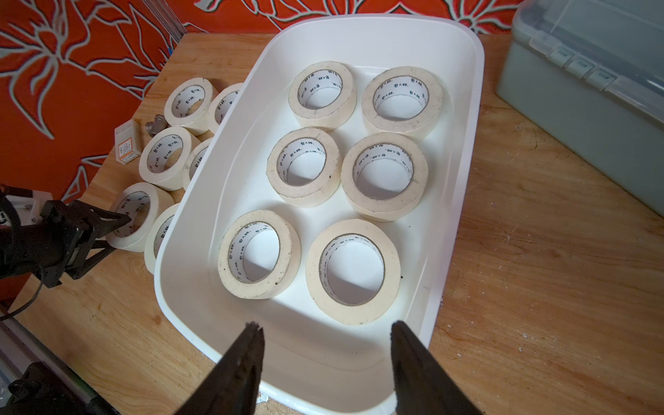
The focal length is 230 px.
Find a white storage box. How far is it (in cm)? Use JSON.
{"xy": [326, 362], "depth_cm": 27.4}
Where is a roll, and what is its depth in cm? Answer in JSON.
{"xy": [323, 75], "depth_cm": 41.6}
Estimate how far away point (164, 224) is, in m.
0.390
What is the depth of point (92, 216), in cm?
34.4
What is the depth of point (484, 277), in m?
0.281
